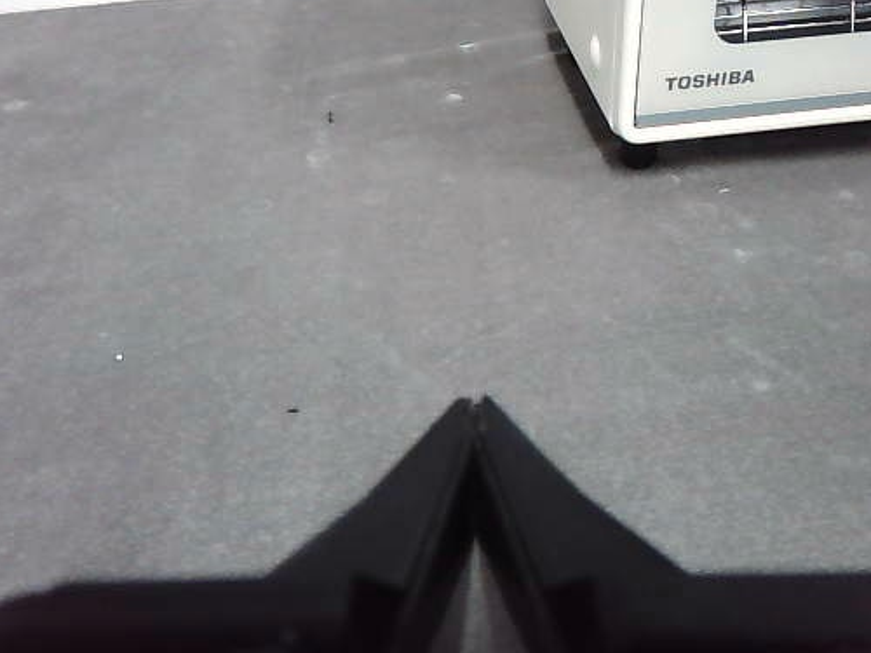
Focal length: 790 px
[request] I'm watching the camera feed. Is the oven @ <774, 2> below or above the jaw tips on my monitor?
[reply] above
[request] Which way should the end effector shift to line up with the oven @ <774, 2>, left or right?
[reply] right
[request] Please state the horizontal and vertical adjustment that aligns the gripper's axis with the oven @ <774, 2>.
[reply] right by 5.1 in and up by 2.2 in
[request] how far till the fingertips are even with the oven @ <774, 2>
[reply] 10.0 in
